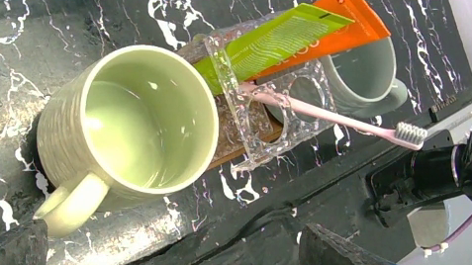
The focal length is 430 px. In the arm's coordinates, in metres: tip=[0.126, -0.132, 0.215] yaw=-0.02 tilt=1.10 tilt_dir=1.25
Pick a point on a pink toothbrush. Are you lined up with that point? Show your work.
Pink toothbrush: pixel (406, 135)
Going straight down, the gripper lands at: (80, 233)
Gap right in the image ≈ 0.212 m
Gap up in the image ≈ 0.069 m
Image right, in the arm's axes = (cos(yaw), sin(yaw)) = (cos(-0.02), sin(-0.02)) = (1.000, -0.020)
Image up, in the arm's axes = (-sin(yaw), cos(yaw)) = (0.020, 1.000)
Move = gap right × image right + gap up × image up = 0.212 × (1.000, -0.020) + 0.069 × (0.020, 1.000) = (0.213, 0.065) m
Target = tip + move = (0.126, -0.132) + (0.213, 0.065) = (0.339, -0.067) m
Distance to move = √(0.213² + 0.065²) = 0.223 m
Lined up (within 0.02 m)? 0.223 ≥ 0.02, so no
